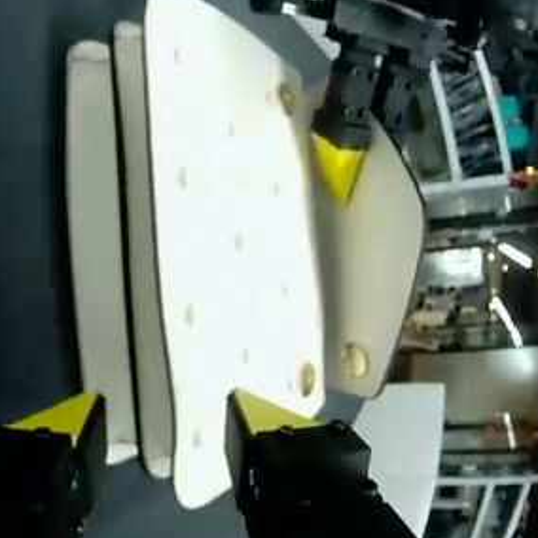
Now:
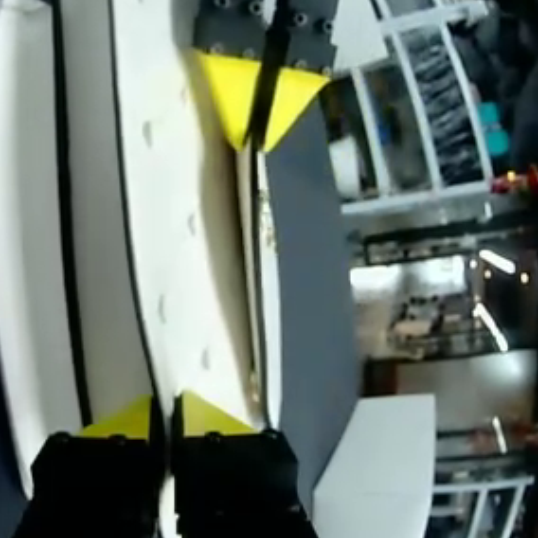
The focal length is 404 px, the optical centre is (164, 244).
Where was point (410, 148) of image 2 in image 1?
[431, 138]
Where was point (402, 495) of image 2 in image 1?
[407, 481]
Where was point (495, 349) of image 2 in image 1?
[509, 343]
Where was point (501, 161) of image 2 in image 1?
[520, 155]
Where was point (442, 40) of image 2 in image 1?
hidden
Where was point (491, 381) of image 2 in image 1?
[504, 376]
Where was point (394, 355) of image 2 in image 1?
[410, 344]
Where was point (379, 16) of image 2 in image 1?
hidden
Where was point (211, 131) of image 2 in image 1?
moved
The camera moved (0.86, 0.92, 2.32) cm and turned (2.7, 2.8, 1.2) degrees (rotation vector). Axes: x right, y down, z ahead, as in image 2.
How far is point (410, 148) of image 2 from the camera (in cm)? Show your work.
Match in image 1: (431, 138)
Lens distortion: too large to triangulate
Depth ≈ 226.6 cm
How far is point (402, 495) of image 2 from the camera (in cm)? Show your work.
Match in image 1: (407, 481)
Lens distortion: too large to triangulate
Depth ≈ 32.3 cm
